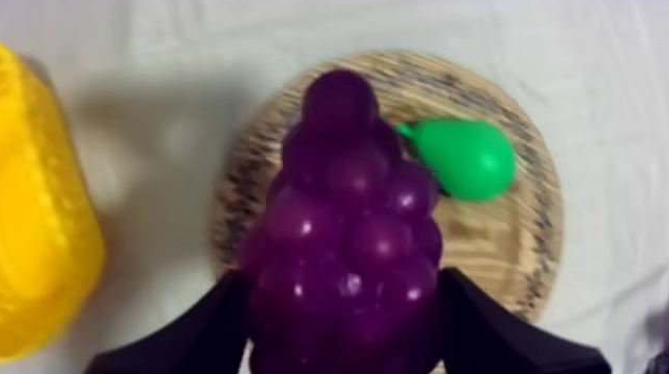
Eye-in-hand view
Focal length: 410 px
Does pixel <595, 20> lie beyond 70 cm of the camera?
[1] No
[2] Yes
1
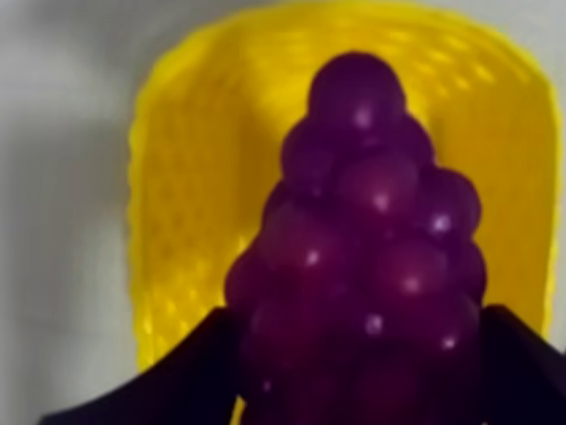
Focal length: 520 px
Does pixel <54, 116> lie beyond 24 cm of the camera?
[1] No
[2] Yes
2
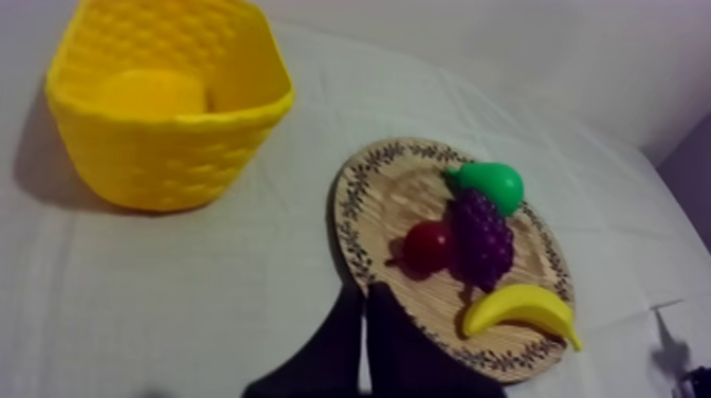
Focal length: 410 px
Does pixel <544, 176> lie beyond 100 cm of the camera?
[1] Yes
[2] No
2
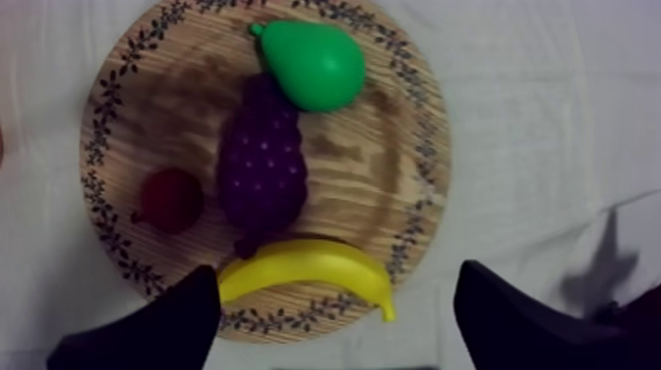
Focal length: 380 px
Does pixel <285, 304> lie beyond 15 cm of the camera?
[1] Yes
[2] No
1
